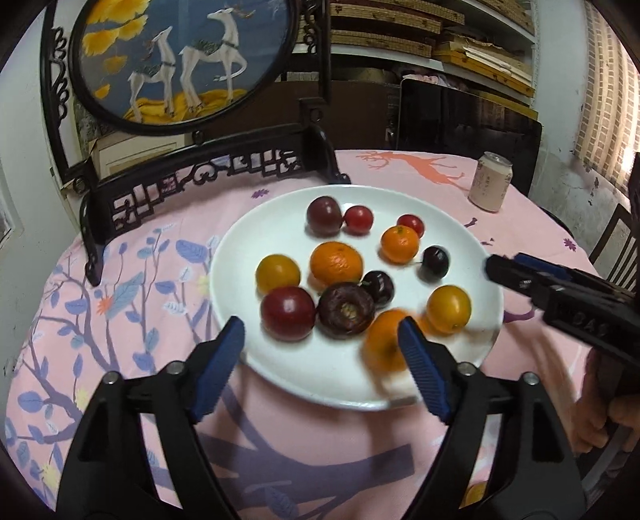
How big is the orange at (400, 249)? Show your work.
Real size ≈ 3.7 cm
Opposite edges: (400, 225), (400, 263)
Size in pixels = 263 - 225 = 38 px
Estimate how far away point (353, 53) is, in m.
0.770
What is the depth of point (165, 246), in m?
0.247
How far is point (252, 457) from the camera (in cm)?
10.8
